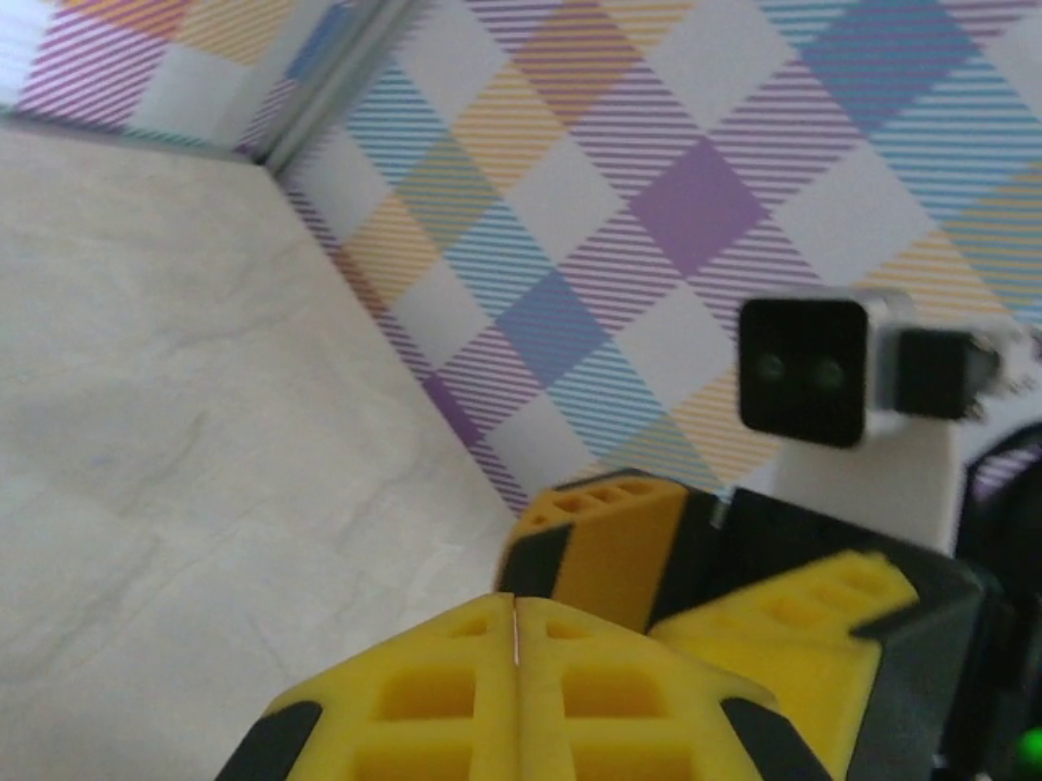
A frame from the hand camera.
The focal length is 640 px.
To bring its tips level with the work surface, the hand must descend two hundred seventy-four millimetres.
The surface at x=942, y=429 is three hundred thirty-six millimetres above the work surface.
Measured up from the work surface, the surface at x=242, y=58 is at eighty-five millimetres.
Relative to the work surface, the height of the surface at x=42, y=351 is zero millimetres.
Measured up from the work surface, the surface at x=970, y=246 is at four hundred thirty-five millimetres.
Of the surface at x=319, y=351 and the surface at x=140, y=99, the surface at x=319, y=351 is lower.
